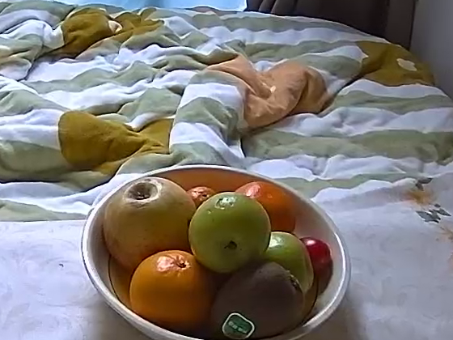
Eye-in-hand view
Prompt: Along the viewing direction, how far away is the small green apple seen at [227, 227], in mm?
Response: 373 mm, roughly.

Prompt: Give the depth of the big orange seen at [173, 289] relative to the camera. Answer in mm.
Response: 380 mm or so.

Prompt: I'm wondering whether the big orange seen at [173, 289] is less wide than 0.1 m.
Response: Yes

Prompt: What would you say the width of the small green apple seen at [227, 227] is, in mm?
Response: Close to 54 mm.

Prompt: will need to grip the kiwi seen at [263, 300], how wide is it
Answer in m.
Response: Close to 0.058 m.

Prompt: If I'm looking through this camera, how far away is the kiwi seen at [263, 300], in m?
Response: 0.359 m or so.

